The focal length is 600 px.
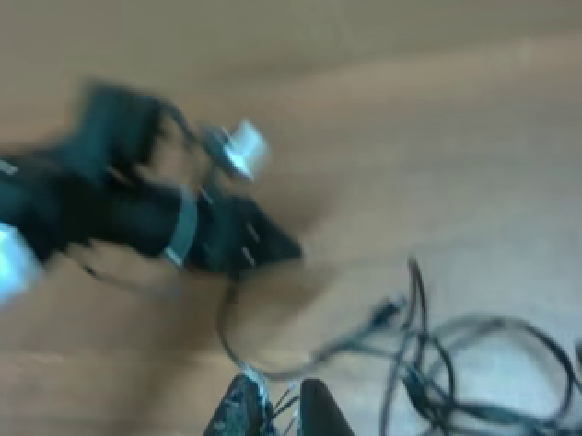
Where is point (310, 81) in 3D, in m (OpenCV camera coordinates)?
(0.025, -0.177, 0.766)

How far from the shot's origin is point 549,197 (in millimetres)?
600

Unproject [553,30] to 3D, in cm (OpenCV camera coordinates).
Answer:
(30.6, -21.9, 68.2)

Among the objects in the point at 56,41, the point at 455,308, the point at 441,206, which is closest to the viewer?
the point at 455,308

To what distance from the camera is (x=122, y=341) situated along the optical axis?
691 millimetres

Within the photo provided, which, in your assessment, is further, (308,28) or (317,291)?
(308,28)

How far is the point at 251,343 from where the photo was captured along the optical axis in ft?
2.095

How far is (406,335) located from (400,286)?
51mm

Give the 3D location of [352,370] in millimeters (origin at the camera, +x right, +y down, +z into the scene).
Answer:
(60, 149, 592)

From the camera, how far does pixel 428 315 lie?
59.0 cm

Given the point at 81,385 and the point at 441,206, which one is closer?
the point at 441,206

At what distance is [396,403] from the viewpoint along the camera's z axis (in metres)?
0.565

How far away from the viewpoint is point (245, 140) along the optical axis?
51.5cm

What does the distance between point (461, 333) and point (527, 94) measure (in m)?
0.281

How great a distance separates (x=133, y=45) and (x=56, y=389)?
1.430 feet

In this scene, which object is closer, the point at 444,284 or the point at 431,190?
the point at 444,284

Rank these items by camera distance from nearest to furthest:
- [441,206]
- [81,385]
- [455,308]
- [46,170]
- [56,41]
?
[46,170], [455,308], [441,206], [81,385], [56,41]

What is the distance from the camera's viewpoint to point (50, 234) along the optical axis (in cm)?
40.1

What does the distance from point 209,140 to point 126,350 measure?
0.292 metres

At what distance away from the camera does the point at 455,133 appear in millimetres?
666

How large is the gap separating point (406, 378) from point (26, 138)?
26.19 inches

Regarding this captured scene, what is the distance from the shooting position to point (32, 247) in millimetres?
392

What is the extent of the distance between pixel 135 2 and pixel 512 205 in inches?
19.37
